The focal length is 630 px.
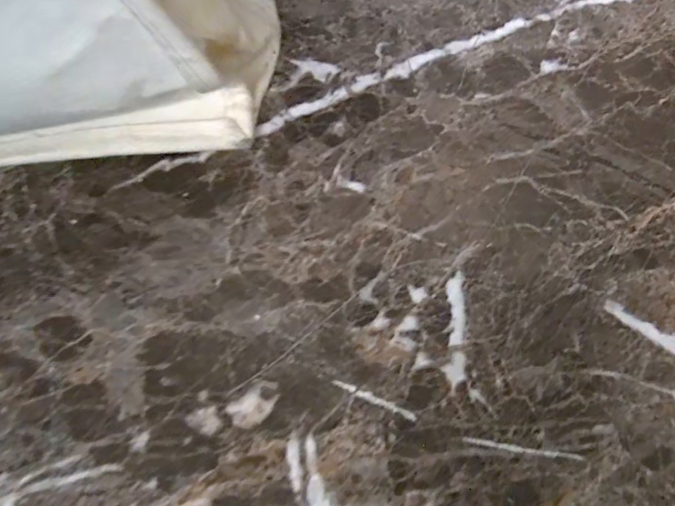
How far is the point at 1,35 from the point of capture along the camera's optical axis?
0.202 meters

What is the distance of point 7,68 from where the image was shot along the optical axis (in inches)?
8.36

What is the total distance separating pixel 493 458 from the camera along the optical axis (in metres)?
0.193

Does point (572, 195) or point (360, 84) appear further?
point (360, 84)

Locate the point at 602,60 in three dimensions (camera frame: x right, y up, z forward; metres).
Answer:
(0.111, 0.076, 0.248)

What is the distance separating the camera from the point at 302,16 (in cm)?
28.5

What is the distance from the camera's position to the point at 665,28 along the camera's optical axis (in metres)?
0.249

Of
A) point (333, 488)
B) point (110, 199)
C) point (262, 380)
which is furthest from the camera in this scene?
point (110, 199)

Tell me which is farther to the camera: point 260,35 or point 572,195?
point 260,35

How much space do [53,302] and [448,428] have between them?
0.463 feet

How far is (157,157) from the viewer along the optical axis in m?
0.268

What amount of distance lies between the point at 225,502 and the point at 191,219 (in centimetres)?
9.6

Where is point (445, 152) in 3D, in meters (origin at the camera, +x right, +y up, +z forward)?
(0.043, 0.036, 0.244)

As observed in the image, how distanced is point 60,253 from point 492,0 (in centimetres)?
19.2

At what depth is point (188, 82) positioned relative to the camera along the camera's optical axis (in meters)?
0.233

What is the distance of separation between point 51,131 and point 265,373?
0.367 feet

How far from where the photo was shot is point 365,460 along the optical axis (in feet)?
0.663

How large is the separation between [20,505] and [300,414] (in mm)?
83

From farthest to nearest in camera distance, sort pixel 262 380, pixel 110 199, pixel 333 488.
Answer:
pixel 110 199 > pixel 262 380 > pixel 333 488

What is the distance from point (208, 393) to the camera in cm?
22.2

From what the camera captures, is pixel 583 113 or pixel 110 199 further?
pixel 110 199

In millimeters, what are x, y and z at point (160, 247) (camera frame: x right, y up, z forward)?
(-58, 1, 250)

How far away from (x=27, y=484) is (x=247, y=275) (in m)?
0.086
